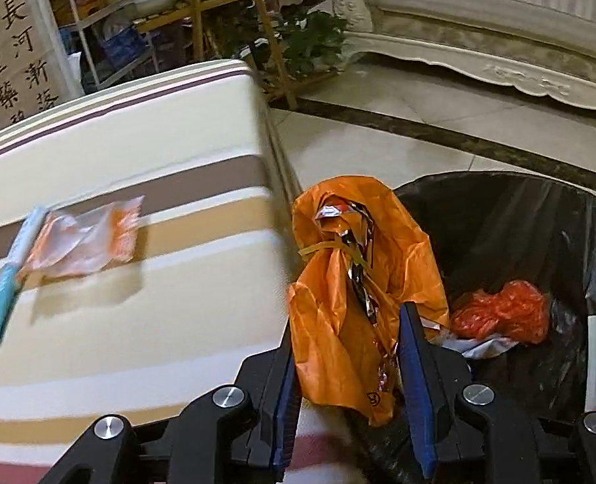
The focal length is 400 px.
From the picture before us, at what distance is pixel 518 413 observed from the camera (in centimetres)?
6.6

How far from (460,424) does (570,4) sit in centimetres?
143.3

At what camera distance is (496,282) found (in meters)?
0.310

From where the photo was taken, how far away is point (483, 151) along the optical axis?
1142mm

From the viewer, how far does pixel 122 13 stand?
3.808 feet

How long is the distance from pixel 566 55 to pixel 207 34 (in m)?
1.218

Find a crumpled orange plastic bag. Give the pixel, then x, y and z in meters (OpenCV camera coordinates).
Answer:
(347,285), at (0.013, 0.011, 0.102)

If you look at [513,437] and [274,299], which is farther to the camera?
[274,299]

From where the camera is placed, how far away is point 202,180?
0.725ft

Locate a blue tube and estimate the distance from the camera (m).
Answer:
(10, 285), 0.183 m

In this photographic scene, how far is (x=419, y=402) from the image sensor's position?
0.080 m

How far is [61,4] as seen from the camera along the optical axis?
958 mm

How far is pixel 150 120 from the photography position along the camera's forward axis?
11.04 inches

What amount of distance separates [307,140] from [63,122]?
1.020 m

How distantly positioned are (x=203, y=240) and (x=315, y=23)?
1.355 metres

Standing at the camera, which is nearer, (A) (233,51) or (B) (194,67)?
(B) (194,67)

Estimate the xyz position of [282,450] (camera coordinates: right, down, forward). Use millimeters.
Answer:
(-4, 41, 72)

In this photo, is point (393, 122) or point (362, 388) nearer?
point (362, 388)

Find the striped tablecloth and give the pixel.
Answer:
(19, 409)

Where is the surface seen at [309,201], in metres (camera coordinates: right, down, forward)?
(0.003, -0.012, 0.119)
